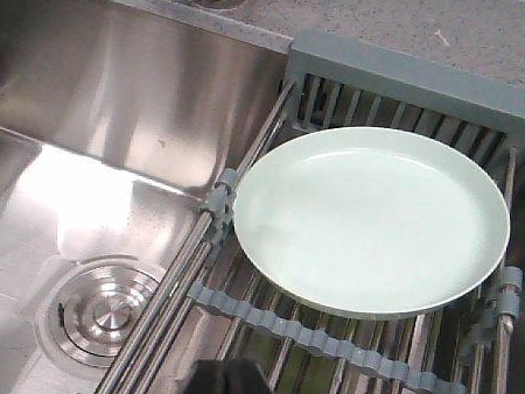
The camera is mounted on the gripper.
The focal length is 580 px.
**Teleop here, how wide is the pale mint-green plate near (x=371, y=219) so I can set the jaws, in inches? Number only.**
6.9

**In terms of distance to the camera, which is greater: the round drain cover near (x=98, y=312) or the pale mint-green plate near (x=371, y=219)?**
round drain cover

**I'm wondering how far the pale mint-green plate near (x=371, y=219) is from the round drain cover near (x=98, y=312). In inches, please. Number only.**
10.2

